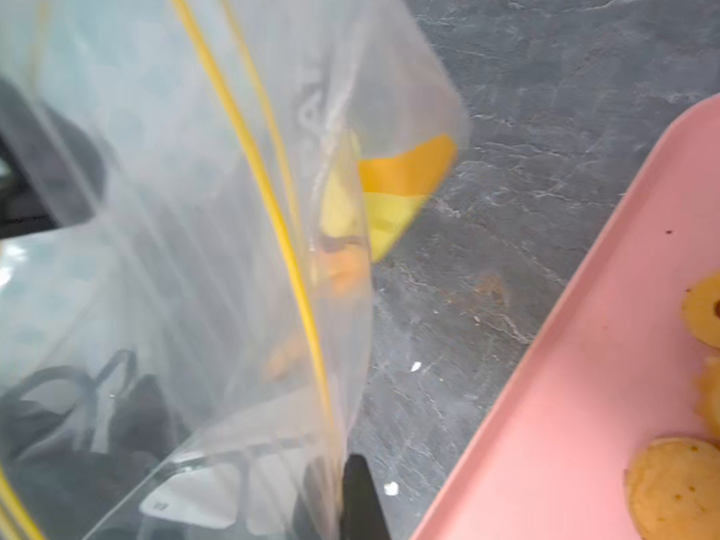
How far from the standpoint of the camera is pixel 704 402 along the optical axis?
17.1cm

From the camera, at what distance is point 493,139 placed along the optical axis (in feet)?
0.907

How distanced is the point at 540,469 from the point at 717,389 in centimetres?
7.2

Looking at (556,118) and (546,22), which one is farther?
(546,22)

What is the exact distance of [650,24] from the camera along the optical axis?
0.240 meters

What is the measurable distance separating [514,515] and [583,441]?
0.041 meters

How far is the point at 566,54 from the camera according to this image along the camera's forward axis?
0.265 meters

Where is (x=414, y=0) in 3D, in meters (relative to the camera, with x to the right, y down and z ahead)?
(0.047, -0.218, 0.376)

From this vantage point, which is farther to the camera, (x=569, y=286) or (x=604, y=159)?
(x=604, y=159)

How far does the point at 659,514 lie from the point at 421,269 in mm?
151

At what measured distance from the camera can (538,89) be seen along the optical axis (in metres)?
0.270

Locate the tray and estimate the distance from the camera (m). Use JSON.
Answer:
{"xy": [576, 404], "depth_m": 0.200}

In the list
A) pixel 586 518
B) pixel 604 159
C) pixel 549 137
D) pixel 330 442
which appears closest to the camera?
pixel 330 442

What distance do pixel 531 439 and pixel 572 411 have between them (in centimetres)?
2.1

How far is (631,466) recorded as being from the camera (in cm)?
17.7

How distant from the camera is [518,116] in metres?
0.271

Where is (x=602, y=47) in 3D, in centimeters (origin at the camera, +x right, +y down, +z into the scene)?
(13.7, -11.9, 25.2)

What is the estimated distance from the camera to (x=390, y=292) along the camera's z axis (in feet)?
0.935
